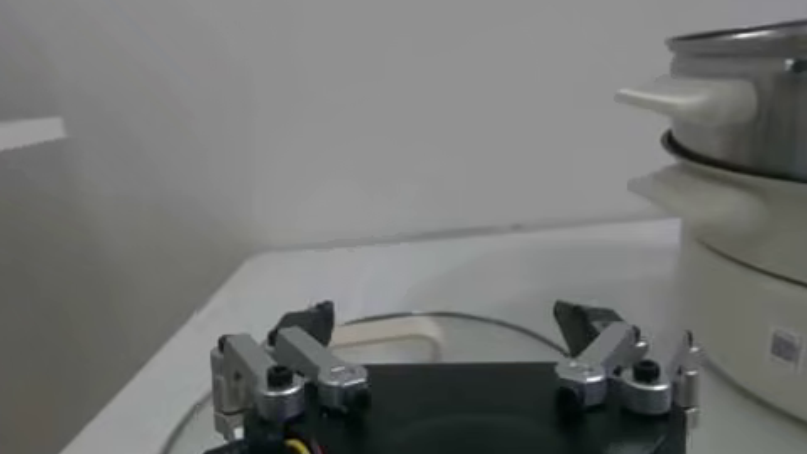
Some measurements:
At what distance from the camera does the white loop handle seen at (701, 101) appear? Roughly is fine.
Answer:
30 centimeters
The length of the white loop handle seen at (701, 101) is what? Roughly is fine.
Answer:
8 centimeters
